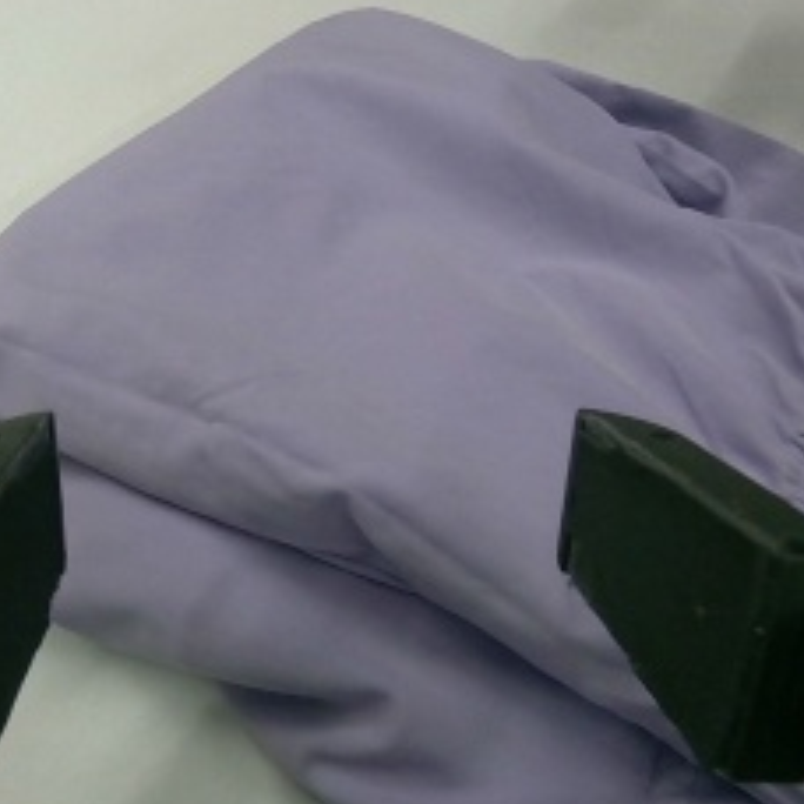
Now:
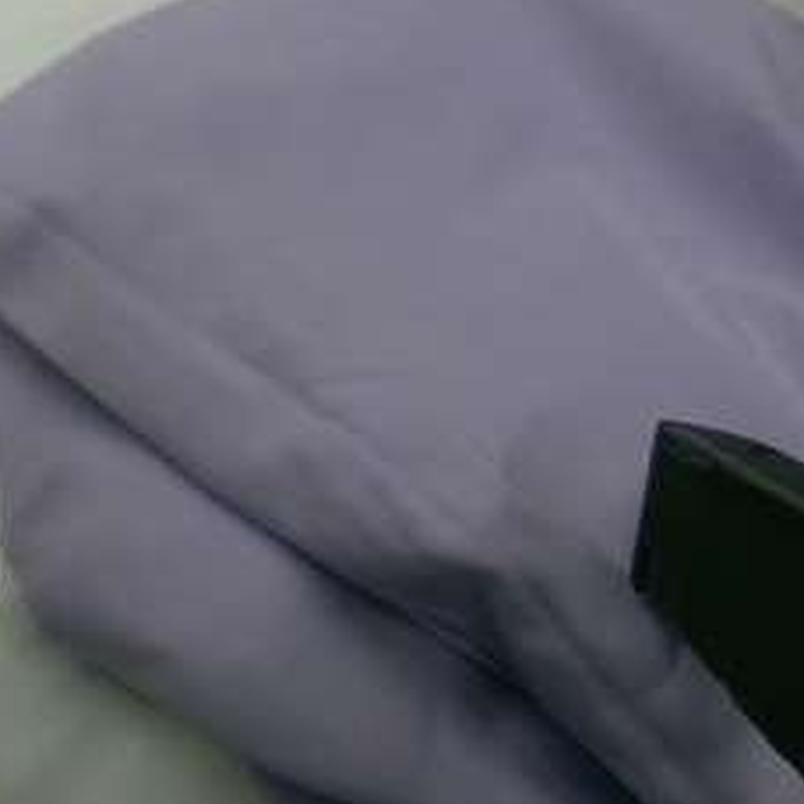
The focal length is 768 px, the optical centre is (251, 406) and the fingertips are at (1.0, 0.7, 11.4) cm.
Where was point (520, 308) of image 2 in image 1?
[361, 321]
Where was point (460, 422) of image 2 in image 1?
[315, 404]
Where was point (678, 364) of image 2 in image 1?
[488, 334]
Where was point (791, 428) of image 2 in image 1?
[584, 358]
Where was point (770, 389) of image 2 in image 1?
[562, 337]
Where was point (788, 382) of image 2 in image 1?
[576, 328]
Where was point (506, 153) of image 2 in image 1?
[338, 217]
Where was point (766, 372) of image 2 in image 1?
[559, 323]
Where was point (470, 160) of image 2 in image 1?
[311, 228]
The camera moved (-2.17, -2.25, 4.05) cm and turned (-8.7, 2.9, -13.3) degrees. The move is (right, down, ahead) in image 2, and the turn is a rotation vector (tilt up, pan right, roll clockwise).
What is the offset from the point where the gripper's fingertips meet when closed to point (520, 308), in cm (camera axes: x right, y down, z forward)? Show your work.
In image 1: (361, 321)
Lens distortion: small
Corrected for the turn = (361, 321) rotated by (8.7, -2.9, 13.3) degrees = (355, 226)
Parallax in x = 355 - 520 = -165 px
Pixels from centre = 355 - 251 = 104 px
Depth = (focal length * move right - pixels from centre * move ahead) / parallax = (768 * (-2.17) - 104 * 4.05) / (-165) = (-1666.56 - 421.2) / (-165) = -2087.76 / (-165) = 12.7 cm
Right of the camera = (x - centre x) * depth / focal length = (520 - 251) * 12.7 / 768 = 4.4 cm
Down from the camera = (y - centre y) * depth / focal length = (308 - 406) * 12.7 / 768 = -1.6 cm
From the fingertips = (right, down, depth) - fingertips = (4.4, -1.6, 12.7) - (1.0, 0.7, 11.4) = (3.4, -2.3, 1.3) cm
Would closing now pinch that exact spot? no
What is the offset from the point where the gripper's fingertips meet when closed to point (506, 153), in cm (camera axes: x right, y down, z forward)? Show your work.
In image 1: (338, 217)
Lens distortion: small
Corrected for the turn = (338, 217) rotated by (8.7, -2.9, 13.3) degrees = (359, 112)
Parallax in x = 359 - 506 = -147 px
Pixels from centre = 359 - 251 = 108 px
Depth = (focal length * move right - pixels from centre * move ahead) / parallax = (768 * (-2.17) - 108 * 4.05) / (-147) = (-1666.56 - 437.4) / (-147) = -2103.96 / (-147) = 14.3 cm
Right of the camera = (x - centre x) * depth / focal length = (506 - 251) * 14.3 / 768 = 4.7 cm
Down from the camera = (y - centre y) * depth / focal length = (153 - 406) * 14.3 / 768 = -4.7 cm
From the fingertips = (right, down, depth) - fingertips = (4.7, -4.7, 14.3) - (1.0, 0.7, 11.4) = (3.7, -5.4, 2.9) cm
Would closing now pinch that exact spot? no
